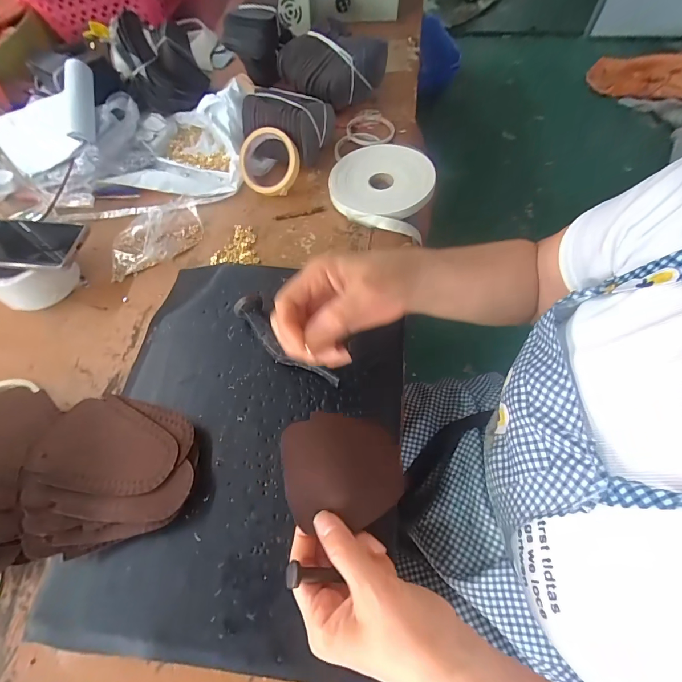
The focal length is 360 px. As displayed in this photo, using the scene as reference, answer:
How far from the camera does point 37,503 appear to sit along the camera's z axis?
304mm

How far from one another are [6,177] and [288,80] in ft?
1.695

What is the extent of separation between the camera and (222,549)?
1.069 feet

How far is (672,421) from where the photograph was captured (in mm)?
200

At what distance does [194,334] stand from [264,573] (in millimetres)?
268

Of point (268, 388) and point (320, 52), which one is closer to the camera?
point (268, 388)

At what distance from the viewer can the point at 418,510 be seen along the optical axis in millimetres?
455

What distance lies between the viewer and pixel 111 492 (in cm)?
32.1

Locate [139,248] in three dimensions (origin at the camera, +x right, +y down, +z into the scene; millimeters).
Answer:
(-296, -136, 524)

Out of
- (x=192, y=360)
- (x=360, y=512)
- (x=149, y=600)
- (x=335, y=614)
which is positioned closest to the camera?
(x=335, y=614)

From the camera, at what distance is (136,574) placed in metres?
0.318

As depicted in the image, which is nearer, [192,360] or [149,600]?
[149,600]

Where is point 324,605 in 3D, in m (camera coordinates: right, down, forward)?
(-0.011, 0.172, 0.231)

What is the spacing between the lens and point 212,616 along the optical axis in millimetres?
303

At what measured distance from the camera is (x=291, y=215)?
551mm

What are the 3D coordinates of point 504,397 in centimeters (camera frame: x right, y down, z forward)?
(14.2, 4.9, 30.8)

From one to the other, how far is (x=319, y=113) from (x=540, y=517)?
62.0 cm

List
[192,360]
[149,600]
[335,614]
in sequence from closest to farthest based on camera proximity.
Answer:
[335,614] < [149,600] < [192,360]

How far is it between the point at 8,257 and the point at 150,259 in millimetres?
251

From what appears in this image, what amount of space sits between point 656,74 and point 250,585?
2680mm

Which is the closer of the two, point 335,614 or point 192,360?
point 335,614

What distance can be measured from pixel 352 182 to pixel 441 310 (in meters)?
0.300

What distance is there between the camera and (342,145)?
2.054ft
